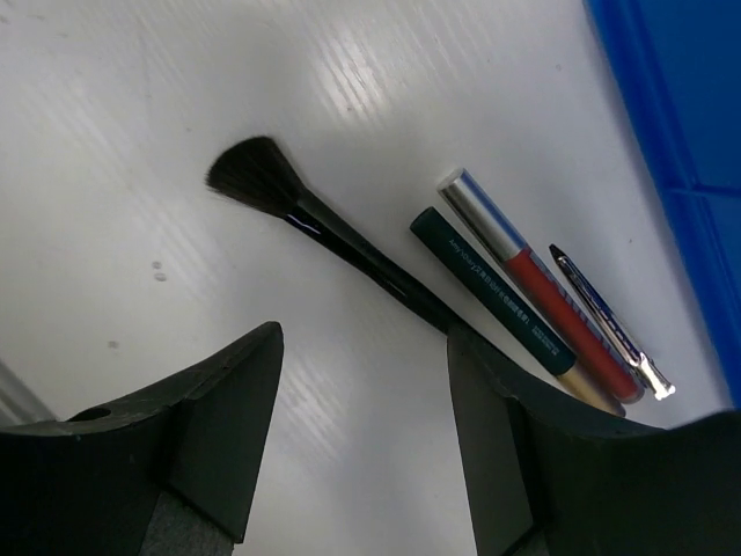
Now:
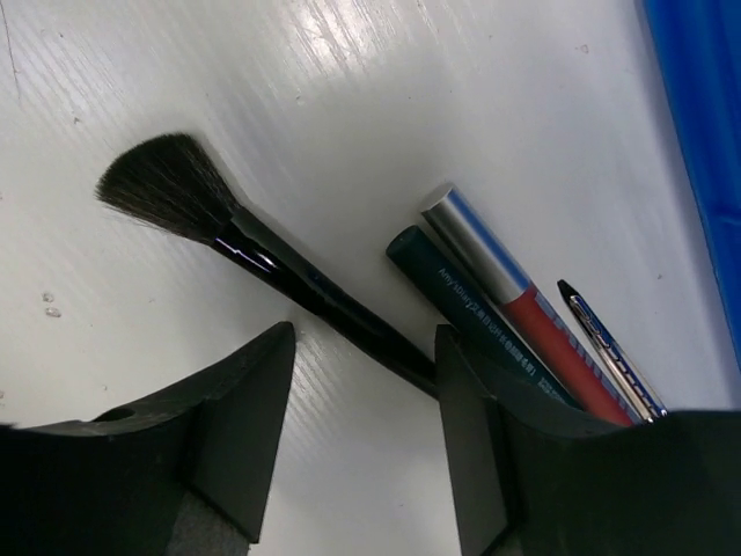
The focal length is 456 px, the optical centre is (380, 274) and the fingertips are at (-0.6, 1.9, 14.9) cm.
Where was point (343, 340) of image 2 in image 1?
[384, 292]
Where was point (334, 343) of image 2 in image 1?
[375, 297]
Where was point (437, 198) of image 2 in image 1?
[452, 179]
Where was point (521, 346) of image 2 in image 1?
[517, 299]
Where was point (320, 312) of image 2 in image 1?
[366, 271]
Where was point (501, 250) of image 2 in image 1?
[502, 218]
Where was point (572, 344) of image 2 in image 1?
[561, 293]
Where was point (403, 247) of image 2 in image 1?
[422, 223]
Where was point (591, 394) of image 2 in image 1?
[577, 335]
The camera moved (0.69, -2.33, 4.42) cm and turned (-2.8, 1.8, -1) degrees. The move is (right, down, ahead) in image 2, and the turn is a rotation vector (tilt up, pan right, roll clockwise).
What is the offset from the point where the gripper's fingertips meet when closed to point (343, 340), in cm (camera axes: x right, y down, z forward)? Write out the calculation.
Match in image 1: (384, 292)
Lens distortion: small
Corrected for the turn = (384, 292) rotated by (2.8, -1.8, 1) degrees = (370, 270)
Shift in y = 270 − 340 = -70 px
Pixels from centre = 270 − 274 = -4 px
Depth = (focal length × move down − pixels from centre × move ahead) / shift = (456 × (-2.33) − (-4) × 4.42) / (-70) = (-1062.48 − (-17.68)) / (-70) = -1044.8 / (-70) = 14.9 cm
Right of the camera = (x − centre x) × depth / focal length = (343 − 380) × 14.9 / 456 = -1.2 cm
Down from the camera = (y − centre y) × depth / focal length = (340 − 274) × 14.9 / 456 = 2.2 cm
Offset = (right, down, depth) − fingertips = (-1.2, 2.2, 14.9) − (-0.6, 1.9, 14.9) = (-0.6, 0.3, 0.0) cm
Between the fingers? yes
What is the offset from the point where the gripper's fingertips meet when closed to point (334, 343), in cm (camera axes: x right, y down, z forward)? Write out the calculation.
Match in image 1: (375, 297)
Lens distortion: small
Corrected for the turn = (375, 297) rotated by (2.8, -1.8, 1) degrees = (360, 274)
Shift in y = 274 − 343 = -69 px
Pixels from centre = 274 − 274 = 0 px
Depth = (focal length × move down − pixels from centre × move ahead) / shift = (456 × (-2.33) − 0 × 4.42) / (-69) = (-1062.48 − 0) / (-69) = -1062.48 / (-69) = 15.4 cm
Right of the camera = (x − centre x) × depth / focal length = (334 − 380) × 15.4 / 456 = -1.6 cm
Down from the camera = (y − centre y) × depth / focal length = (343 − 274) × 15.4 / 456 = 2.3 cm
Offset = (right, down, depth) − fingertips = (-1.6, 2.3, 15.4) − (-0.6, 1.9, 14.9) = (-1.0, 0.4, 0.5) cm
Between the fingers? yes
